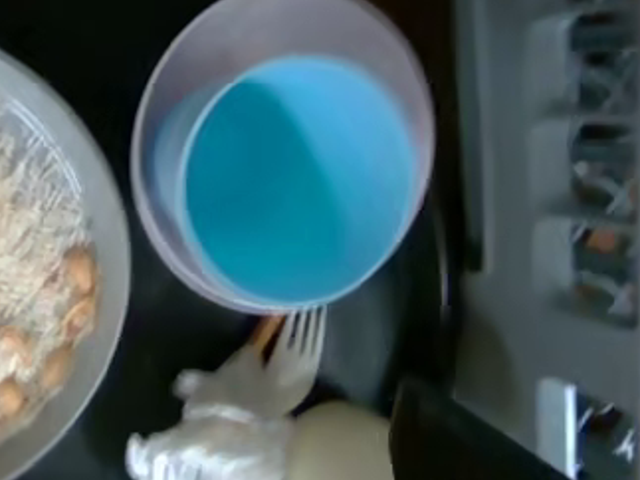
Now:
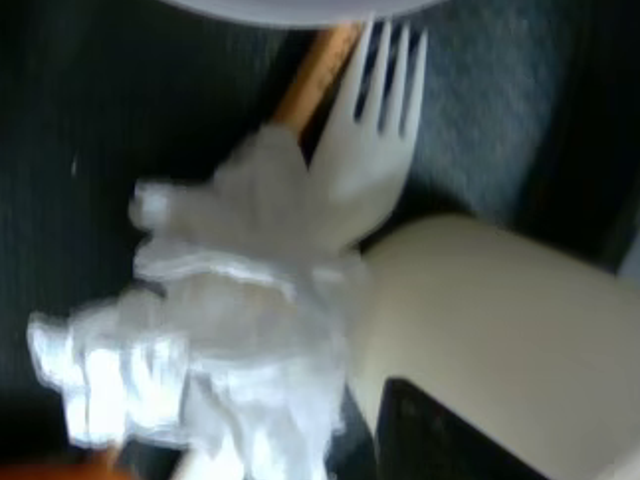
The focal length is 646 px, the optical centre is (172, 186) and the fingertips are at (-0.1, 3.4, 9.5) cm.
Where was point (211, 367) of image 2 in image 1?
[217, 462]
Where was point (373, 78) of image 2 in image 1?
[298, 327]
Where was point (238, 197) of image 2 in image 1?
[230, 381]
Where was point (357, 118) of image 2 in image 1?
[289, 346]
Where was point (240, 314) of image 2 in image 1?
[233, 436]
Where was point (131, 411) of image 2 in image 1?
out of view
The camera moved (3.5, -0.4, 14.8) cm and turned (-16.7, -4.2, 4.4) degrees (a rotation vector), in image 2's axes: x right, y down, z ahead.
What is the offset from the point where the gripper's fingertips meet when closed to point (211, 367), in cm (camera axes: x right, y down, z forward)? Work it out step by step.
Same point in image 1: (217, 462)
Lens distortion: small
Corrected for the turn = (217, 462) rotated by (16.7, 4.2, -4.4) degrees = (273, 255)
Shift in y = 255 - 367 = -112 px
Pixels from centre = 255 - 186 = 69 px
Depth = (focal length · move down - pixels from centre · move ahead) / shift = (646 · (-0.4) - 69 · 14.8) / (-112) = (-258.4 - 1021.2) / (-112) = -1279.6 / (-112) = 11.4 cm
Right of the camera = (x - centre x) · depth / focal length = (211 - 172) · 11.4 / 646 = 0.7 cm
Down from the camera = (y - centre y) · depth / focal length = (367 - 186) · 11.4 / 646 = 3.2 cm
Offset = (right, down, depth) - fingertips = (0.7, 3.2, 11.4) - (-0.1, 3.4, 9.5) = (0.8, -0.2, 1.9) cm
Between the fingers? no
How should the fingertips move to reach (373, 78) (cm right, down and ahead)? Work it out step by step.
Same point in image 1: (298, 327)
Lens distortion: small
Corrected for the turn = (298, 327) rotated by (16.7, 4.2, -4.4) degrees = (349, 125)
Shift in y = 125 - 78 = 47 px
Pixels from centre = 125 - 186 = -61 px
Depth = (focal length · move down - pixels from centre · move ahead) / shift = (646 · (-0.4) - (-61) · 14.8) / 47 = (-258.4 - (-902.8)) / 47 = 644.4 / 47 = 13.7 cm
Right of the camera = (x - centre x) · depth / focal length = (373 - 172) · 13.7 / 646 = 4.3 cm
Down from the camera = (y - centre y) · depth / focal length = (78 - 186) · 13.7 / 646 = -2.3 cm
Offset = (right, down, depth) - fingertips = (4.3, -2.3, 13.7) - (-0.1, 3.4, 9.5) = (4.4, -5.7, 4.2) cm
Between the fingers? no
